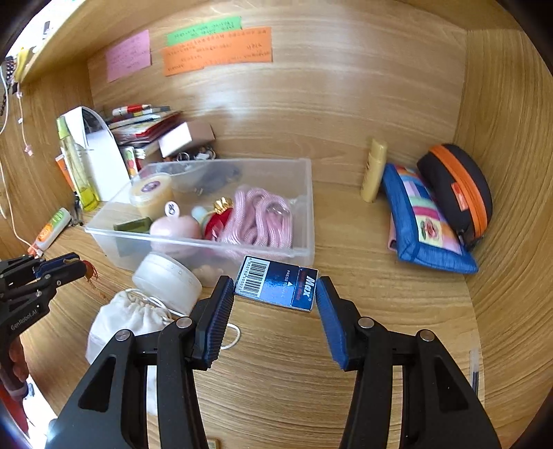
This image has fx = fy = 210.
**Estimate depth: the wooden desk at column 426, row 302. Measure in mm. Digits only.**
187

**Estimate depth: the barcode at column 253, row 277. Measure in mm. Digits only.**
120

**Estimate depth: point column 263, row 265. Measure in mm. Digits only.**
125

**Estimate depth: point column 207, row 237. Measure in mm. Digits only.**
242

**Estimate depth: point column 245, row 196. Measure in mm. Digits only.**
253

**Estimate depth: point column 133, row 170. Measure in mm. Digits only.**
300

